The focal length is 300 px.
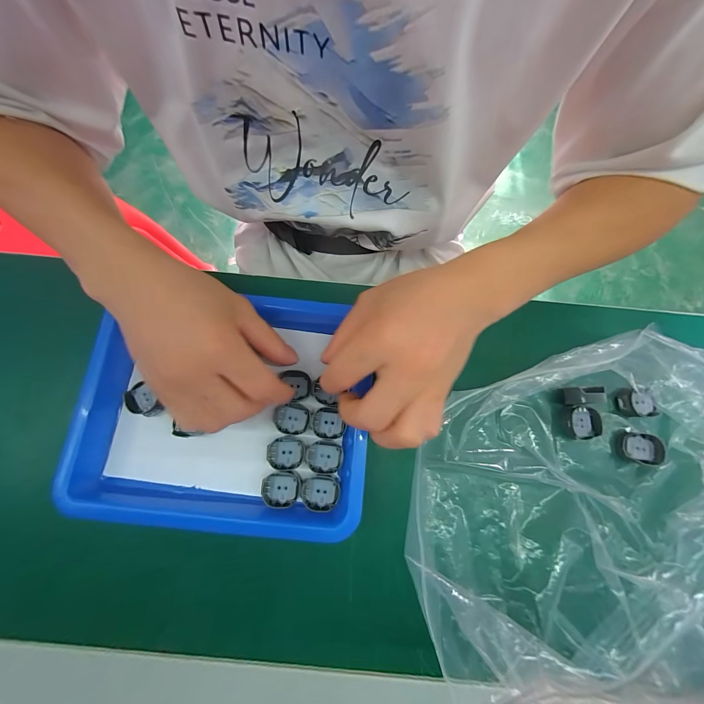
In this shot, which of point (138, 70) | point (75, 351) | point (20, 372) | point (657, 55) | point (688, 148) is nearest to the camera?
point (657, 55)

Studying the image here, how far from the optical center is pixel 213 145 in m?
0.248

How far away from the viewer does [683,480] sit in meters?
0.231

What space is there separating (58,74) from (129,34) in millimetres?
60

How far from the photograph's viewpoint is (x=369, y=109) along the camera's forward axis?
19.8 cm

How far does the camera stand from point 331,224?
280 mm

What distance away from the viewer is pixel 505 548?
0.228 m

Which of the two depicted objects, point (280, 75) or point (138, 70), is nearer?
point (280, 75)

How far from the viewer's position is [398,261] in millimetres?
369

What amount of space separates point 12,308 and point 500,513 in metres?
0.498

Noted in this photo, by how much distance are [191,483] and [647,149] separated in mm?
401

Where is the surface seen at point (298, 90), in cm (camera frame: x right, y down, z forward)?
(-3.5, -17.4, 19.8)

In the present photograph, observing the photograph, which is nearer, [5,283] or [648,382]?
[648,382]

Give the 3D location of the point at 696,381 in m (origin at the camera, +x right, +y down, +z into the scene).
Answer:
(0.258, 0.022, 0.223)

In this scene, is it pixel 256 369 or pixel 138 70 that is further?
pixel 138 70

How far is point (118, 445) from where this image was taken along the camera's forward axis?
9.41 inches

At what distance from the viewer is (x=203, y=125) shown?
0.765 ft

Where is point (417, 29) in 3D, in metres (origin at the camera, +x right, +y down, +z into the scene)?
(0.033, -0.164, 0.152)

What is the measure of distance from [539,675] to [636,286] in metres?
1.386

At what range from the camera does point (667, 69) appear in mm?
170

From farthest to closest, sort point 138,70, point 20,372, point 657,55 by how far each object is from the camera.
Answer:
point 20,372, point 138,70, point 657,55

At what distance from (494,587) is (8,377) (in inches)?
18.52

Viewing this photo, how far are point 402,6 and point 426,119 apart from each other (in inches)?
2.10
